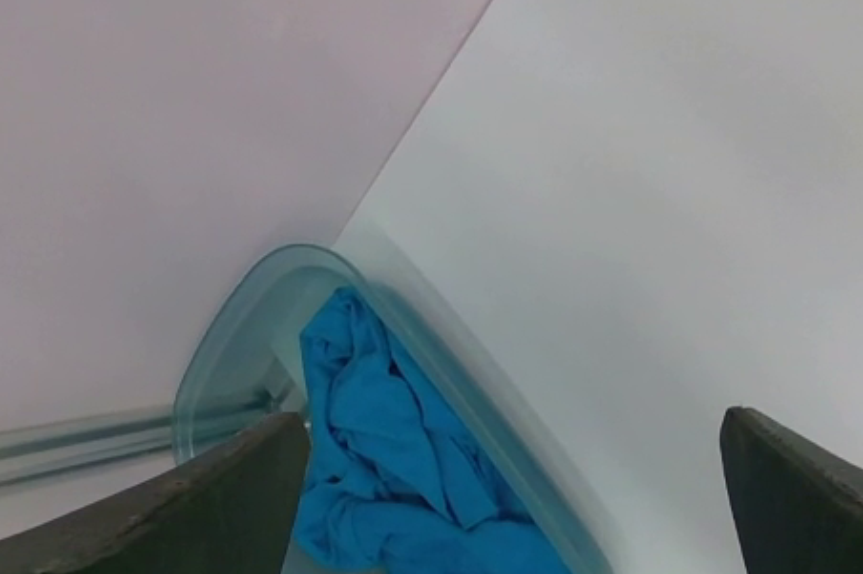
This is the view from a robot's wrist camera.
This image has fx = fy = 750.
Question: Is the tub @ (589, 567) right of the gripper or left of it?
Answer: Right, that's it.

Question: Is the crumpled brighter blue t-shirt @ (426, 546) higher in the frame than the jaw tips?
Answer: No.

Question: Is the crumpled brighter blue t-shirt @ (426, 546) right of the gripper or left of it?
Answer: Left, that's it.

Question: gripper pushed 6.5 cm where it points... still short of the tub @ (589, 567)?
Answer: Yes.

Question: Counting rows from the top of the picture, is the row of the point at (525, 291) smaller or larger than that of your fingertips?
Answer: The row number is smaller for the point at (525, 291).

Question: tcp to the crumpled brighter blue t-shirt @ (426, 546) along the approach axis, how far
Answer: Approximately 5.2 in.

